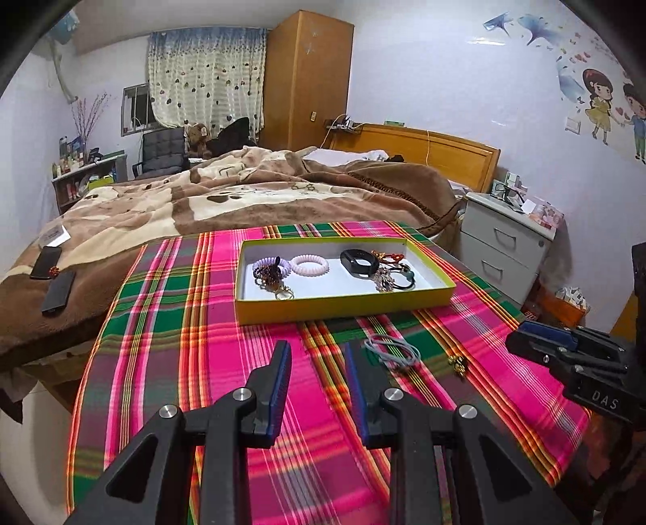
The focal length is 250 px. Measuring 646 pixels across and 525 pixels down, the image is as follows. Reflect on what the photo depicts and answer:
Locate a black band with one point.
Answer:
(359, 262)

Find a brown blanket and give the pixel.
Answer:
(242, 190)

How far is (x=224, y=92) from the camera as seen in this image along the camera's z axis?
6.129 ft

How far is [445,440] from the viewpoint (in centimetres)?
6.2

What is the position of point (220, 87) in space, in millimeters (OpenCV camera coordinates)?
(-1029, -2015, 1807)

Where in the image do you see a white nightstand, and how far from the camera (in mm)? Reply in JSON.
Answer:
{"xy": [505, 238], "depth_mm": 742}

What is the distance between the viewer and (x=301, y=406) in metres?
0.186

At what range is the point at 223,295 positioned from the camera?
0.979 ft

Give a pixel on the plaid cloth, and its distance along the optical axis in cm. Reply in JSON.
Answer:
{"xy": [182, 323], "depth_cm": 24.8}

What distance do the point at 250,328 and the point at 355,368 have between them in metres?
0.183

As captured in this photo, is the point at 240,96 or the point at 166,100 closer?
the point at 166,100

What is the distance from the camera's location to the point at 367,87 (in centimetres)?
158.4

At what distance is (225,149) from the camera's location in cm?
200.8

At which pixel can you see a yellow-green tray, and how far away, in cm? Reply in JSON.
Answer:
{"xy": [343, 305], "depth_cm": 27.1}

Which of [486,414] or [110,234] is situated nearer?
[486,414]

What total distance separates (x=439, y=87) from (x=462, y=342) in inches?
66.71

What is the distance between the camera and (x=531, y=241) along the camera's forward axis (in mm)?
650

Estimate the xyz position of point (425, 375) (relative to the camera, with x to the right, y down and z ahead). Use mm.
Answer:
(105, 92, 220)

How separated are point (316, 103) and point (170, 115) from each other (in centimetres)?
143.3

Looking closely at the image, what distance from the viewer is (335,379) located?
0.695 feet

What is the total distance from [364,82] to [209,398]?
7.671 ft

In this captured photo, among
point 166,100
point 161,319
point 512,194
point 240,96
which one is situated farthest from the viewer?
point 240,96

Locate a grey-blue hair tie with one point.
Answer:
(392, 349)
